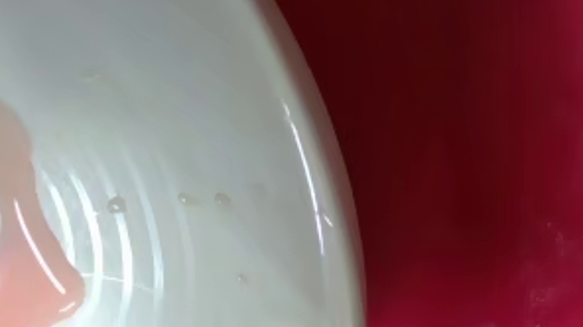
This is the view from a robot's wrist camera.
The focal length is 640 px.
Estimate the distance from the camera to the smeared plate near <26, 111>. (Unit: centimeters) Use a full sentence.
Measured from the camera, the smeared plate near <26, 111> is 12.6 cm away.
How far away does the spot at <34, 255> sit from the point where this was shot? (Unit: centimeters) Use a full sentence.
The spot at <34, 255> appears at a camera distance of 13.9 cm.
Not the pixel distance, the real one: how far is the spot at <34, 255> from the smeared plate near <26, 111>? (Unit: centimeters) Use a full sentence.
Measured in 3D, the distance from the spot at <34, 255> to the smeared plate near <26, 111> is 3.2 cm.
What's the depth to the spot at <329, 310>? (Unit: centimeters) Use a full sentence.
From the lens, the spot at <329, 310> is about 11.0 cm away.
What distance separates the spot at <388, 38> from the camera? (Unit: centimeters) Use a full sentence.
Relative to the camera, the spot at <388, 38> sits at a depth of 9.2 cm.
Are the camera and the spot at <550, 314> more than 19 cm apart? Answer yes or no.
No
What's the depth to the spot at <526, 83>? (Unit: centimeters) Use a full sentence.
From the viewpoint of this photo, the spot at <526, 83> is 8.5 cm away.
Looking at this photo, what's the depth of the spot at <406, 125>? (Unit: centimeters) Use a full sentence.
The estimated depth of the spot at <406, 125> from the camera is 9.5 cm.
